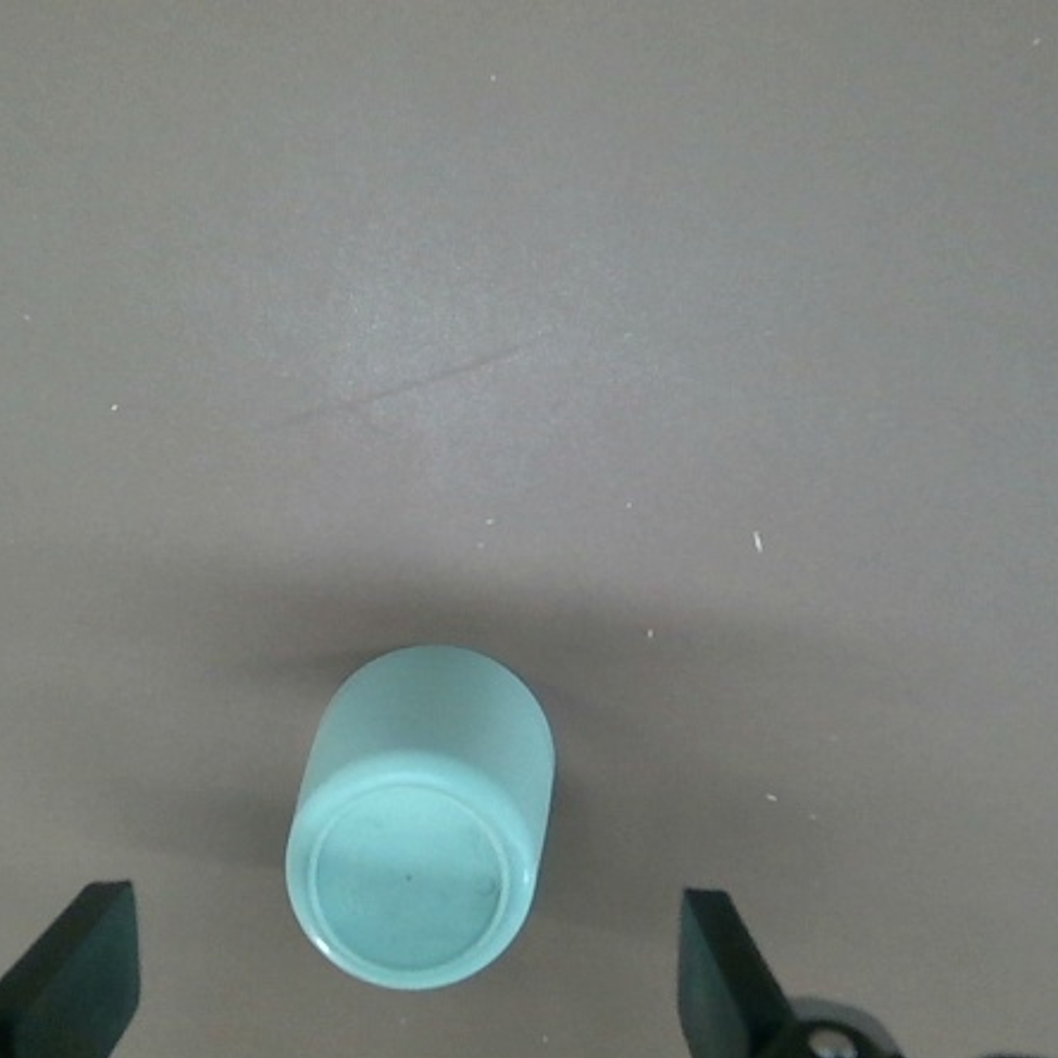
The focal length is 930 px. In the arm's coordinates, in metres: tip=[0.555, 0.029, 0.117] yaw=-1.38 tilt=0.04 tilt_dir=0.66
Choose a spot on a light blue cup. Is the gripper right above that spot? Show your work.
Light blue cup: pixel (415, 839)
Going straight down, the gripper lands at: (430, 834)
Offset right in the picture ≈ -0.003 m
Offset up in the picture ≈ -0.001 m
Picture right, in the arm's axes = (cos(yaw), sin(yaw)) = (cos(-1.38), sin(-1.38)) = (0.190, -0.982)
Picture up, in the arm's axes = (-sin(yaw), cos(yaw)) = (0.982, 0.190)
Move = offset right * picture right + offset up * picture up = -0.003 * (0.190, -0.982) + (-0.001) * (0.982, 0.190) = (-0.002, 0.003) m
New position = tip + move = (0.555, 0.029) + (-0.002, 0.003) = (0.553, 0.032) m
Length of the move = sqrt((-0.002)^2 + 0.003^2) = 0.004 m
Lined up (within 0.02 m)? 0.004 < 0.02, so yes
